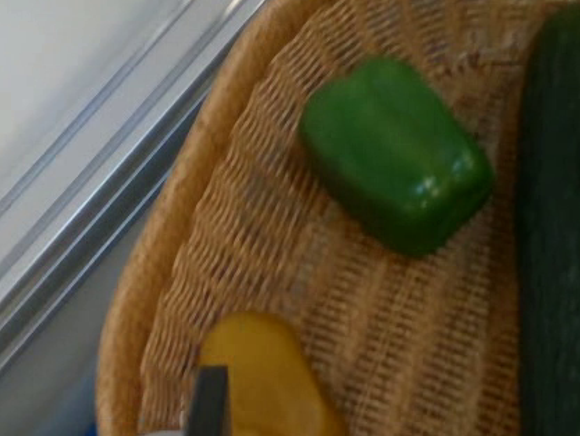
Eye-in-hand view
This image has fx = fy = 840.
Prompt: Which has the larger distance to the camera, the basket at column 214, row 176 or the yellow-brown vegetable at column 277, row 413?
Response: The basket.

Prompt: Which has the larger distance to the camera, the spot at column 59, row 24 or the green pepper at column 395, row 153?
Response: The spot at column 59, row 24.

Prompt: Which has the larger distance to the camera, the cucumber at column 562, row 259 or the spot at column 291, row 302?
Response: The spot at column 291, row 302.

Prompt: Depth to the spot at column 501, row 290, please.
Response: 39.2 centimetres.

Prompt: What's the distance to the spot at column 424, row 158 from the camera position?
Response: 36.1 centimetres.

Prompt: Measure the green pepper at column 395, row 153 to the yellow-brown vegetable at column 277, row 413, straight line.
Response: 12.1 centimetres.

